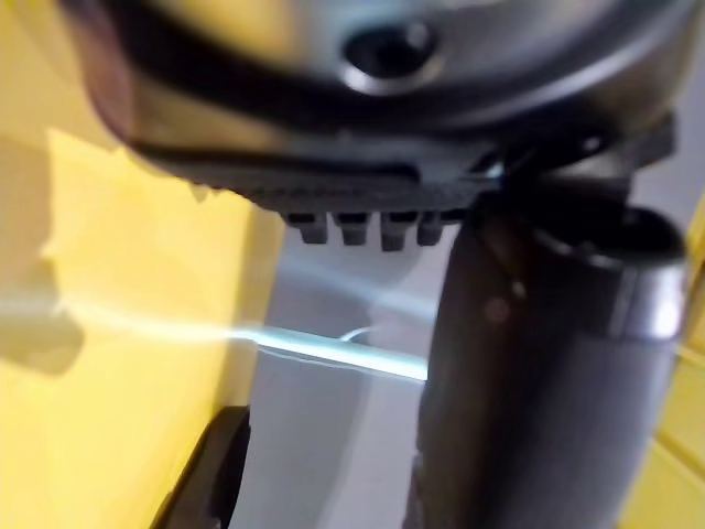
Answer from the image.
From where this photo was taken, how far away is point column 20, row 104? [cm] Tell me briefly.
It's 7.2 cm away.
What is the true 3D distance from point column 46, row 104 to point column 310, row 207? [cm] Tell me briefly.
I get 6.9 cm.
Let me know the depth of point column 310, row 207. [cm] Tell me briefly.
I'd estimate 7.8 cm.
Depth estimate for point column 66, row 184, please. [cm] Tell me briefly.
9.3 cm, roughly.
